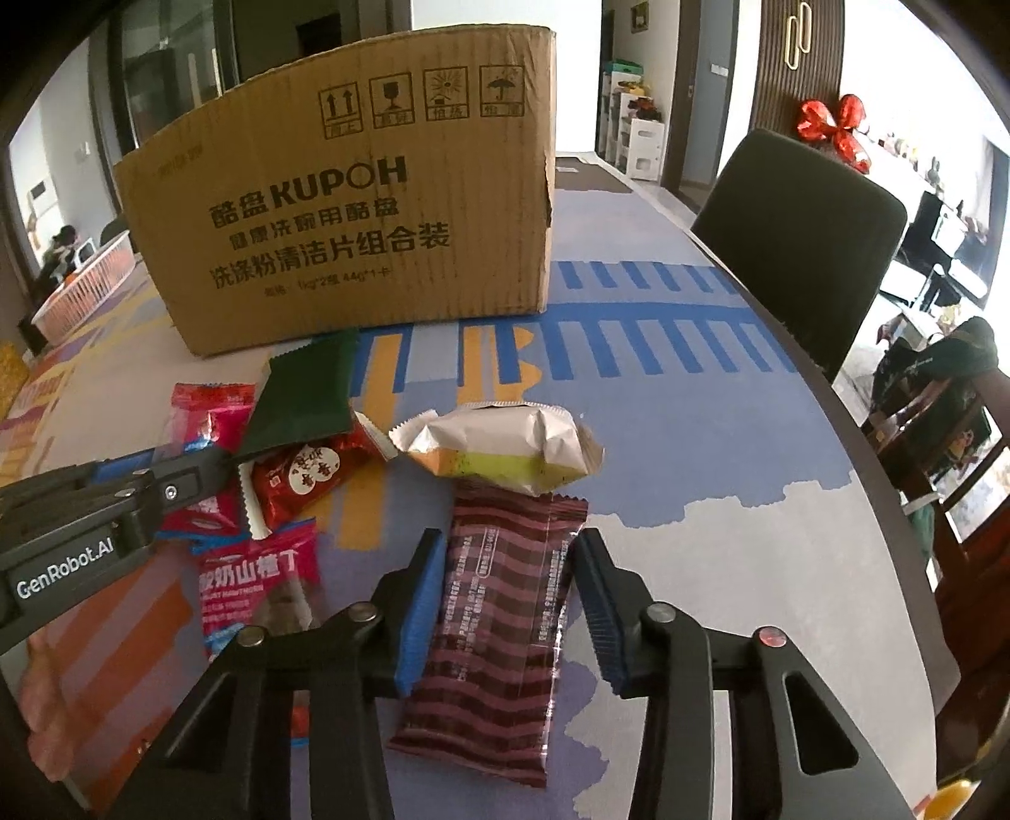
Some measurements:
Query: Ignore everything else; how wide is the beige wrapper? (in mm)
Result: 25 mm
Query: Need to know how long the beige wrapper is before moving on. (in mm)
Result: 63 mm
Query: From this vantage point, how far off is the small green snack located at [307, 391]? (in mm)
Result: 143 mm
